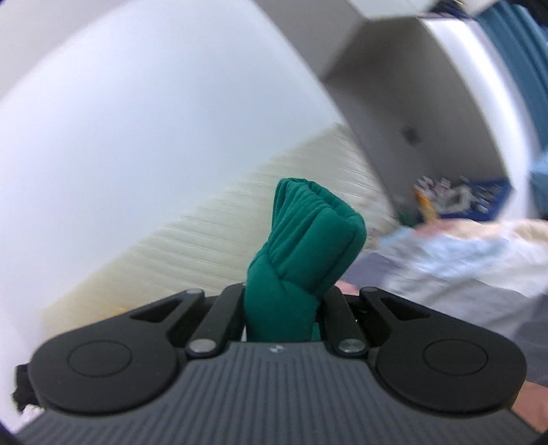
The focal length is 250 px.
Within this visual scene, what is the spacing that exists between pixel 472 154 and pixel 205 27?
1497mm

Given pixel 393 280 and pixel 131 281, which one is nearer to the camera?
pixel 393 280

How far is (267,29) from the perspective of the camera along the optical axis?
1.116m

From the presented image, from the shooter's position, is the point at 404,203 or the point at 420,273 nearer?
the point at 420,273

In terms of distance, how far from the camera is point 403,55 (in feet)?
2.981

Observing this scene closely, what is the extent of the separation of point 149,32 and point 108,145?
0.673m

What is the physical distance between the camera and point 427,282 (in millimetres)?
520

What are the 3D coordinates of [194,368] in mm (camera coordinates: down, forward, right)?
(36, 48, -20)

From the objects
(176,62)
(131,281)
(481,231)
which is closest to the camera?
(481,231)

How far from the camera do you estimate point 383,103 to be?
113.5 cm

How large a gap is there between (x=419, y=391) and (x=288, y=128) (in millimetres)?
1156

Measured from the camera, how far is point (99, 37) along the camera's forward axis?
0.902 meters

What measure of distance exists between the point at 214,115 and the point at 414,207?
1.045 meters

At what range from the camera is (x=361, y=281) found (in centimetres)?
65.4

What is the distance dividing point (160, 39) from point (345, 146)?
3.675 feet

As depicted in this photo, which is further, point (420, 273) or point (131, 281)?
point (131, 281)

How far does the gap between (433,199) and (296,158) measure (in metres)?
0.683

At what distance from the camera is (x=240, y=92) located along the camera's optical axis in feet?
3.583

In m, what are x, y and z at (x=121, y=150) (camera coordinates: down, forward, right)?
(-0.288, 0.986, -0.738)

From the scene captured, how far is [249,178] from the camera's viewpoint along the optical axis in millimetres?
1002

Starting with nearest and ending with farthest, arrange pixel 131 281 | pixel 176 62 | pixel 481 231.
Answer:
1. pixel 481 231
2. pixel 131 281
3. pixel 176 62

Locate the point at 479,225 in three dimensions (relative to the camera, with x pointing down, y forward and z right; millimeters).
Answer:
(39, 550, 568)

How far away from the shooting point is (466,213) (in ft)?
2.605
